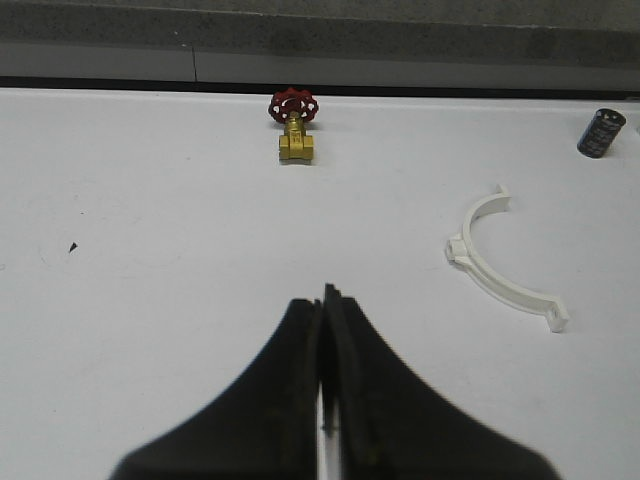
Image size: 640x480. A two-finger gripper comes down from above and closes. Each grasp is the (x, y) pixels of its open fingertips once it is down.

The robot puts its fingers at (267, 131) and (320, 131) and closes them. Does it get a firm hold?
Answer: Yes

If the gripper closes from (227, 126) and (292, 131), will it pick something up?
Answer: No

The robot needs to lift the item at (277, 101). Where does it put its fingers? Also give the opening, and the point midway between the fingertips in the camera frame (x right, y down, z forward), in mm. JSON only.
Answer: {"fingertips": [[273, 130], [314, 130]], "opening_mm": 42, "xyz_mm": [-27, -90, 506]}

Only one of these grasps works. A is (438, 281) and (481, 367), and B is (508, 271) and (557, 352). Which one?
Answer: B

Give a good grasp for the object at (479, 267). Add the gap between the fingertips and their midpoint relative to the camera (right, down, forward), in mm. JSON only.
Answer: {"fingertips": [[436, 252], [481, 251]], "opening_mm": 40, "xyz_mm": [119, 30, 425]}

